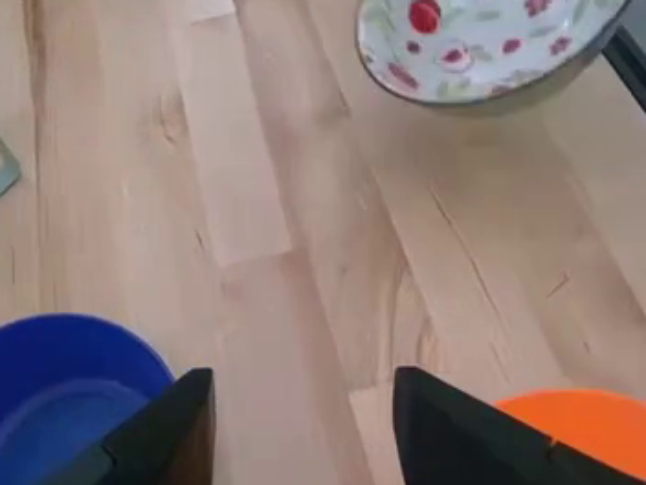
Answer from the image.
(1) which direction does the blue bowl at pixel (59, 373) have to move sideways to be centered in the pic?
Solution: Right
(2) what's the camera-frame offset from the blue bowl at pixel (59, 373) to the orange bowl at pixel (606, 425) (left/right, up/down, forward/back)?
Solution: Right 211 millimeters, down 10 millimeters, back 60 millimeters
